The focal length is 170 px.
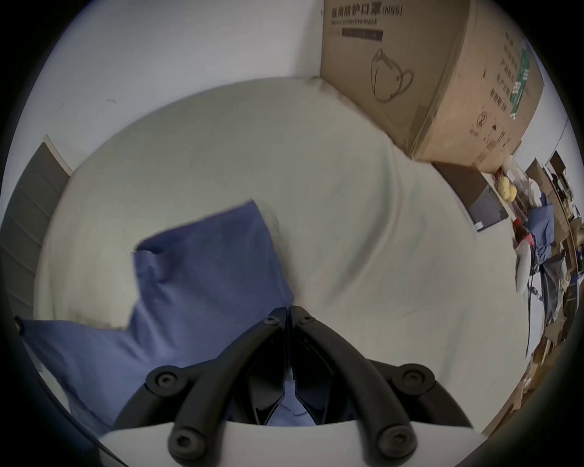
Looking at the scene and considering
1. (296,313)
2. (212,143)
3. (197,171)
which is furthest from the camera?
(212,143)

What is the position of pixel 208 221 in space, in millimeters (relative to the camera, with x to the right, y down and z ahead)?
(-88, -13, 170)

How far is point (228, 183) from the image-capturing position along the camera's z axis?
0.201 metres

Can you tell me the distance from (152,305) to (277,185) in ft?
0.639

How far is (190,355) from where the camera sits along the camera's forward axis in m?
0.115

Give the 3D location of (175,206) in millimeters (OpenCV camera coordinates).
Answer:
(-147, -34, 186)

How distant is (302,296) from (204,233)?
0.376 feet

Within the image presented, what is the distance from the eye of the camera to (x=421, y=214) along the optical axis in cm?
18.8

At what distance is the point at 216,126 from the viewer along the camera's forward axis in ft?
0.900

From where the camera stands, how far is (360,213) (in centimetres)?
18.4

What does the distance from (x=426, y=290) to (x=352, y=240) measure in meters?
0.103

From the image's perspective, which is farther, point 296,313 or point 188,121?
point 188,121

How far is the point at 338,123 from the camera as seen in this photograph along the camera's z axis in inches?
11.02

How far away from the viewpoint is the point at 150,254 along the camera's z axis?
0.149 meters

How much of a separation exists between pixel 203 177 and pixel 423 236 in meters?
0.294

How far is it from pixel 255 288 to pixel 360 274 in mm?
99

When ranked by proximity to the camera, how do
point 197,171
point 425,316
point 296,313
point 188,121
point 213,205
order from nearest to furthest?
point 296,313
point 425,316
point 213,205
point 197,171
point 188,121

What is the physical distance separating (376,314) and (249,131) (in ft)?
1.039

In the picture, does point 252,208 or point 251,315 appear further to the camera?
point 252,208

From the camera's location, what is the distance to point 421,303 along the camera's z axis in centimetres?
13.8

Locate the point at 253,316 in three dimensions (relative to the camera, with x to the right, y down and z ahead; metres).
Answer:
(-0.033, 0.071, 0.136)

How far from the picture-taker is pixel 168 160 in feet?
0.758

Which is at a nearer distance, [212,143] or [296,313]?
[296,313]
